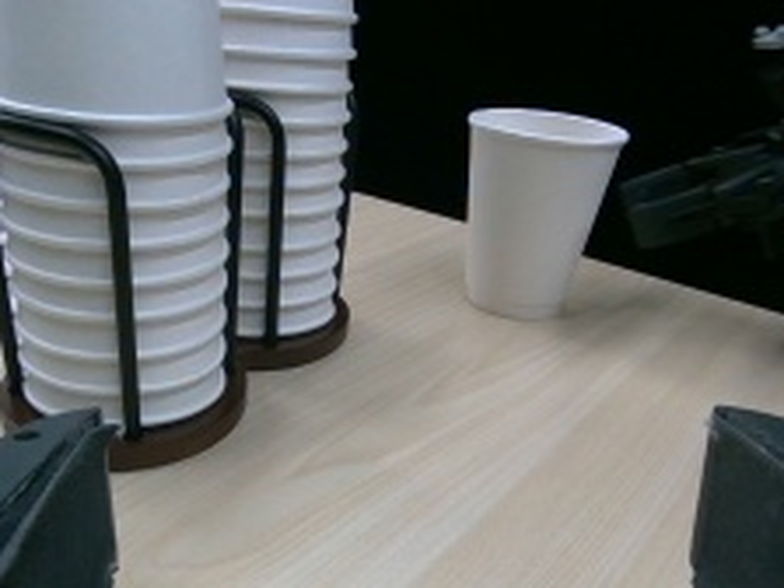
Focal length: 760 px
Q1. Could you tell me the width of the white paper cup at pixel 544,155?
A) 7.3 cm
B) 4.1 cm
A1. A) 7.3 cm

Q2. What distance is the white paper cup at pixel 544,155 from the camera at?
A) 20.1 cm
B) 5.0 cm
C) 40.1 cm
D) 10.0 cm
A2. C) 40.1 cm

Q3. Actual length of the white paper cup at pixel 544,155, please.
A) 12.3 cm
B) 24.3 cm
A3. A) 12.3 cm

